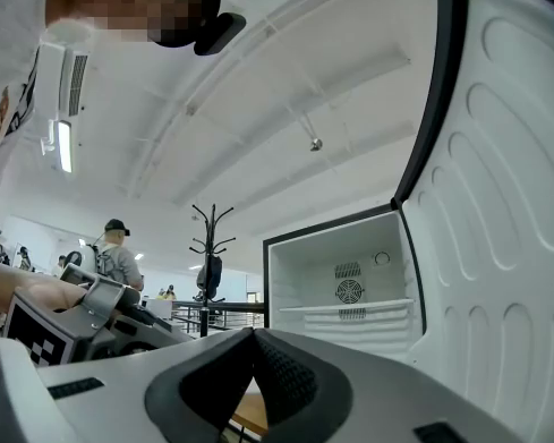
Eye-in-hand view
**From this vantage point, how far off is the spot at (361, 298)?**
21.9 inches

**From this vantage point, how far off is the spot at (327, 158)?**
124.1 inches

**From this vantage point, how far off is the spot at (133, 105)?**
70.5 inches

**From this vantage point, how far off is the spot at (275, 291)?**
21.8 inches

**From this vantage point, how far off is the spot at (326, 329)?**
22.9 inches

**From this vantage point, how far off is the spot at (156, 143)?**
93.5 inches

